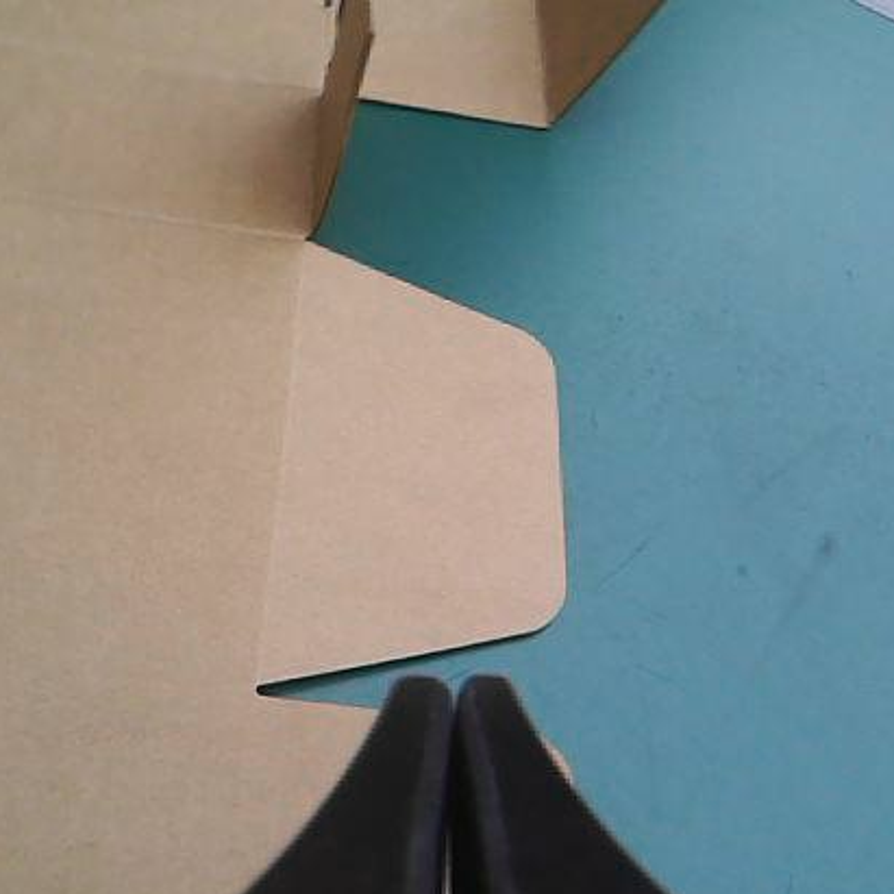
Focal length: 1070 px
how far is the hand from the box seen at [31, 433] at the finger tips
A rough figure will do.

272 mm.

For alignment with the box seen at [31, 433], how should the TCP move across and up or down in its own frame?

Left by 136 mm, down by 40 mm.

